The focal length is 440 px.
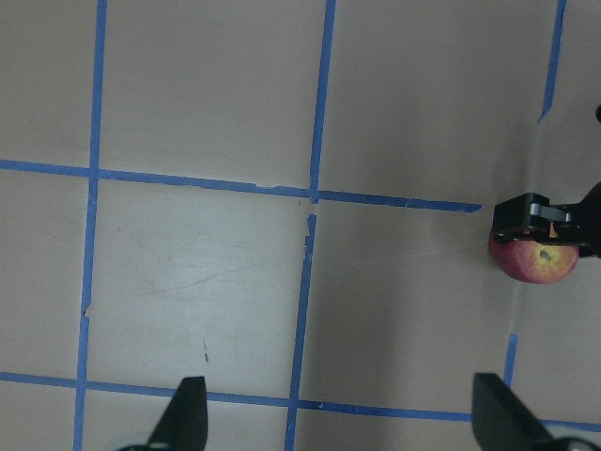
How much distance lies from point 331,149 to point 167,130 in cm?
17.7

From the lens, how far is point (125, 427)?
0.495 metres

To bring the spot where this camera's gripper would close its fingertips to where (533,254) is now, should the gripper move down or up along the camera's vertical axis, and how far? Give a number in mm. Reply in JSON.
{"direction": "up", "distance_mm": 32}

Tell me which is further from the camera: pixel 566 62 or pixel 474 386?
pixel 566 62

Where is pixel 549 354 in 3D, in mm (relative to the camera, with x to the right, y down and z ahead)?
(279, 144, 491)

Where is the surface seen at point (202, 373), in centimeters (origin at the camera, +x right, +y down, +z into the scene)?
(-11.3, 16.5, 49.0)

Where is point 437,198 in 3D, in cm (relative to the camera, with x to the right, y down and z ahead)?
(14.6, -3.1, 47.3)

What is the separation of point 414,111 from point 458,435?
1.211ft

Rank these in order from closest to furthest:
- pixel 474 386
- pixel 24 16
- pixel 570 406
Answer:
pixel 474 386 < pixel 24 16 < pixel 570 406

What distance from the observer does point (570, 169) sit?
47.1 centimetres

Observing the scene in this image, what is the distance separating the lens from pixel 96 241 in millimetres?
476

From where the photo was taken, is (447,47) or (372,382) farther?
(372,382)

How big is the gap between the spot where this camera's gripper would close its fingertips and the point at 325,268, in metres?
0.320

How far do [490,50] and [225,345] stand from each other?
429 mm

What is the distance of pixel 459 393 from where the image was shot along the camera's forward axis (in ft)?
1.620

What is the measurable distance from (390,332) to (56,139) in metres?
0.419

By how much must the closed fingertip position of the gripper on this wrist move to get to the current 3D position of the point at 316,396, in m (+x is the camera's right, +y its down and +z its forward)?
(0.003, 0.134, 0.333)

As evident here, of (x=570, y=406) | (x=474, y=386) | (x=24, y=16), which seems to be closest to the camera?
(x=474, y=386)

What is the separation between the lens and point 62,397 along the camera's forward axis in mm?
491

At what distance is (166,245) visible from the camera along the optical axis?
0.477 m

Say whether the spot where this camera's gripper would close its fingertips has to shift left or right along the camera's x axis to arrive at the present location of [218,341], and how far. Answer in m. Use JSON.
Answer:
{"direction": "left", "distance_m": 0.107}

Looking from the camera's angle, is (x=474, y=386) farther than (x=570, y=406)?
No

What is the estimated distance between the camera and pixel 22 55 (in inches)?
18.01

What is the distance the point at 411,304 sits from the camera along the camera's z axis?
0.484m

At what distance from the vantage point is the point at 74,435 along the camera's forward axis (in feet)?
1.627

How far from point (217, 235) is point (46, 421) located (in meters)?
0.291

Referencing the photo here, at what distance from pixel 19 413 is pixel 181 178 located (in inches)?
12.93
